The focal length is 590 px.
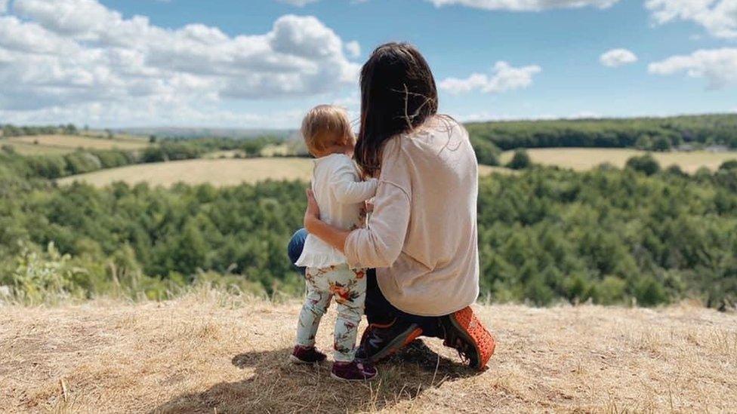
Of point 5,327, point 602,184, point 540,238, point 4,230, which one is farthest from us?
point 602,184

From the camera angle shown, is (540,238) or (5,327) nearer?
(5,327)

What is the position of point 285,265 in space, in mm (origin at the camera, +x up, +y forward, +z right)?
(-4563, 45625, -6465)

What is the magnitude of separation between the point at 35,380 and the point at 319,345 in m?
1.65

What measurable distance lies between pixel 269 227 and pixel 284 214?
206 centimetres

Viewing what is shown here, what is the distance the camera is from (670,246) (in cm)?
4928

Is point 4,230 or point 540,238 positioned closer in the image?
point 4,230

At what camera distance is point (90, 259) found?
124 ft

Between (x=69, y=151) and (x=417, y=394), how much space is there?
2955 inches

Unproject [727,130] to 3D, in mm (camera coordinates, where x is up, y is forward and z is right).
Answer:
(9859, 76125, 46417)

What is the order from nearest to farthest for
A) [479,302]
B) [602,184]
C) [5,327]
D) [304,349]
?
[304,349] → [5,327] → [479,302] → [602,184]

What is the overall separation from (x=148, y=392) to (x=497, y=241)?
160 feet

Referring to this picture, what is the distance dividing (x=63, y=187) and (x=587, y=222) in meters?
48.8

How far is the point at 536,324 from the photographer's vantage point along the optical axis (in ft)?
15.8

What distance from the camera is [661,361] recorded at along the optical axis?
3.75 meters

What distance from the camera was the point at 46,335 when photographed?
3951 mm

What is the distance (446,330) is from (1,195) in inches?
2281

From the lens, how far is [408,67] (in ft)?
9.23

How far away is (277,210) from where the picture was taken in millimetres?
54000

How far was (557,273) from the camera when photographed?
146ft

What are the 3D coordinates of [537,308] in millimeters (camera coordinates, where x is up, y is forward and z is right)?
(-1020, 5938, 1702)

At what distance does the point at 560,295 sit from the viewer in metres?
43.4
